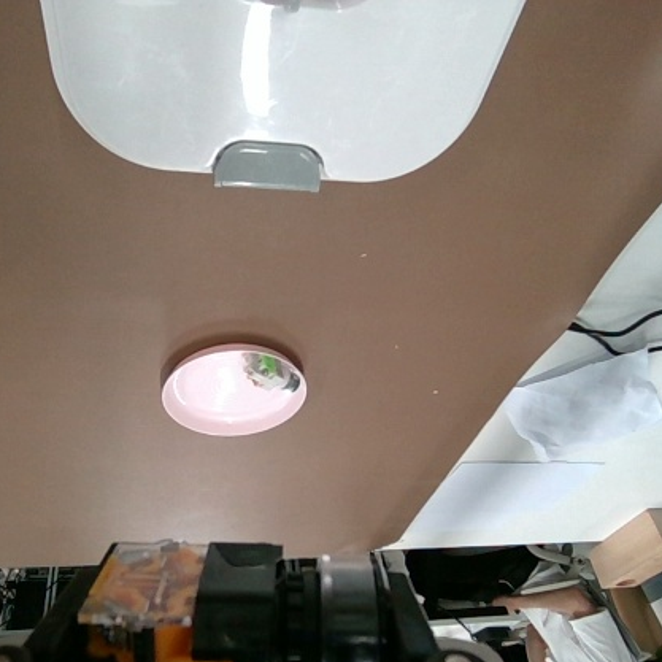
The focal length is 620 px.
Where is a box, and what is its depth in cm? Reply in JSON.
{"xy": [658, 538], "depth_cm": 131.1}
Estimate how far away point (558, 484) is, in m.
1.179
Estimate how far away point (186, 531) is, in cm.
115.2
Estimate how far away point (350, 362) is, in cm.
78.5
